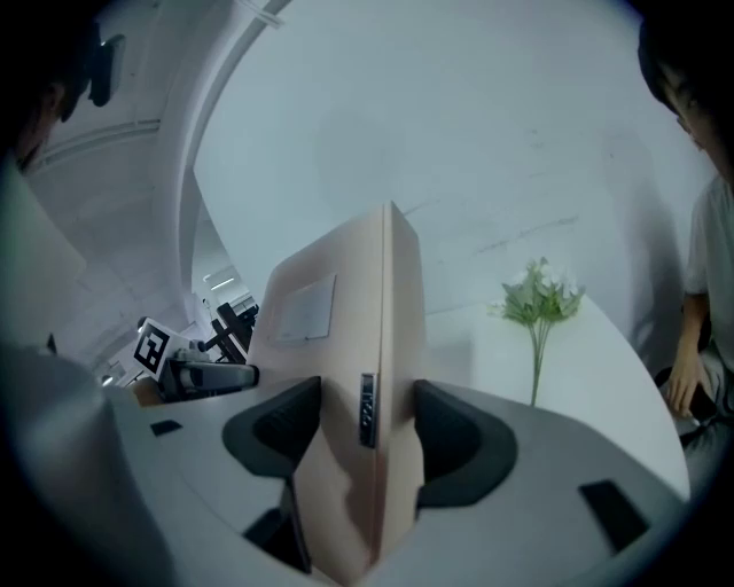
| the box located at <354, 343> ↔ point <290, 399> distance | 51 millimeters |
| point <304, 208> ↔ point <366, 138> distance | 294 millimeters |
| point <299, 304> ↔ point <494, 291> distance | 471 millimeters |
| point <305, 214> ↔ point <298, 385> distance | 578 millimeters |
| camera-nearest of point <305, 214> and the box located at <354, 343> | the box located at <354, 343> |
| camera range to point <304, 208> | 527 millimeters |
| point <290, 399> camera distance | 76 millimeters |
